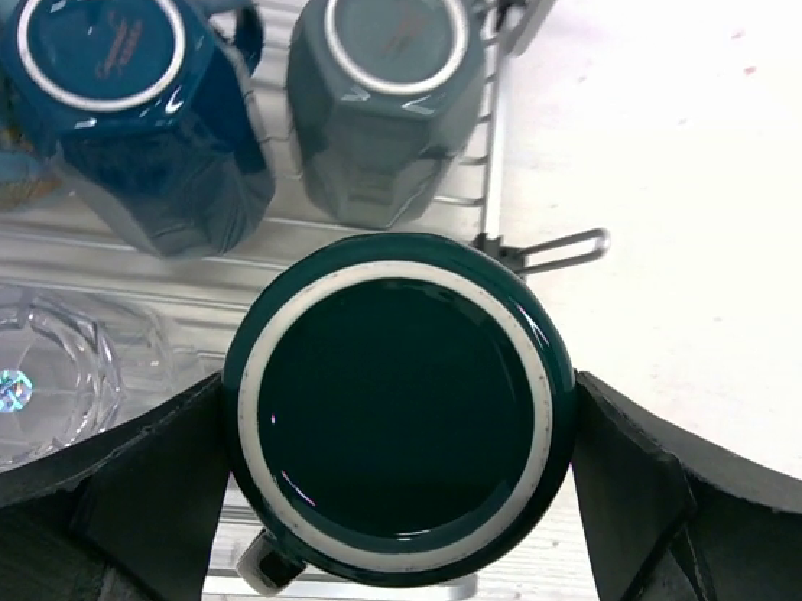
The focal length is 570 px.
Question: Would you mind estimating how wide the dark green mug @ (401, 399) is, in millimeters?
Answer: 78

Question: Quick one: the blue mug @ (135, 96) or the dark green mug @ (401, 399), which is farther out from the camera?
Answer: blue mug

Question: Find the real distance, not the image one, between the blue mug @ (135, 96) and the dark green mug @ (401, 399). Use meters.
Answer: 0.124

